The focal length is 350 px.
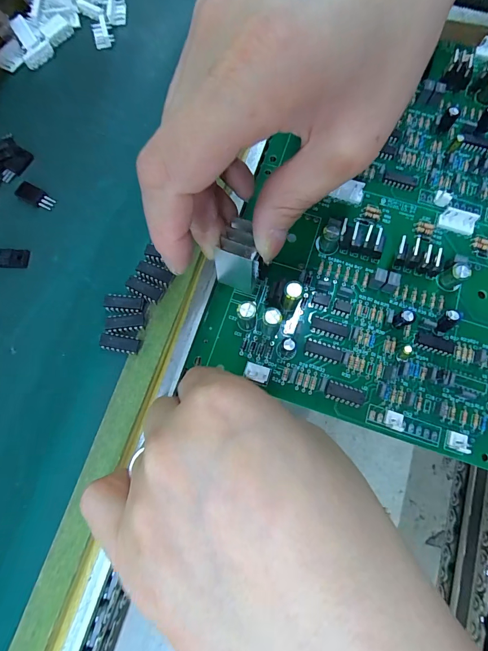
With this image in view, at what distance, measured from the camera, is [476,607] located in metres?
0.16

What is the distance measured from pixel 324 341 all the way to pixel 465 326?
0.08 metres

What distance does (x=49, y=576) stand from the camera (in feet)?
0.48

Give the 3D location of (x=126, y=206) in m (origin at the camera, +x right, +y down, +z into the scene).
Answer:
(-0.066, -0.067, 0.195)

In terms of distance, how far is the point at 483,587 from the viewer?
159mm

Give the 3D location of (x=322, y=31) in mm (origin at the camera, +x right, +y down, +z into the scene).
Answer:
(20, -76, 88)

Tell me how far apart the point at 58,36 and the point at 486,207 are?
289mm

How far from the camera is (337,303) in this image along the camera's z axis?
18.7 cm

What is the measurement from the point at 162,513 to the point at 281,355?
0.10 meters

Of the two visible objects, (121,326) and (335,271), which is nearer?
(121,326)

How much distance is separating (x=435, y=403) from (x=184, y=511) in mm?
140

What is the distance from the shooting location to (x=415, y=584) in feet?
0.27

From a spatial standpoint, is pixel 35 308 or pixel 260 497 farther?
pixel 35 308

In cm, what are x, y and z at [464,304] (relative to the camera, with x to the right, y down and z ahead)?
(11.9, -1.1, 18.7)

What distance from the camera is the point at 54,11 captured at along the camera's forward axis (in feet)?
0.72

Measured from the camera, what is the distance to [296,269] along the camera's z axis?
0.19 metres

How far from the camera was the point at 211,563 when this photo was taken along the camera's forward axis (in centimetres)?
8.6

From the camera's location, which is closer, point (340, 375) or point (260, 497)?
point (260, 497)

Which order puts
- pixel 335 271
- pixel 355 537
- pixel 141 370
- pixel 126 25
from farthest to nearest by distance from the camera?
1. pixel 126 25
2. pixel 335 271
3. pixel 141 370
4. pixel 355 537

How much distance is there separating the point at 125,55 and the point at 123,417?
230mm

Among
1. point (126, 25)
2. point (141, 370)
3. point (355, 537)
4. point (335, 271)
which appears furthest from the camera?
point (126, 25)

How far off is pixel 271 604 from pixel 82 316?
0.15m

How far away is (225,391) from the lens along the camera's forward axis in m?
0.11
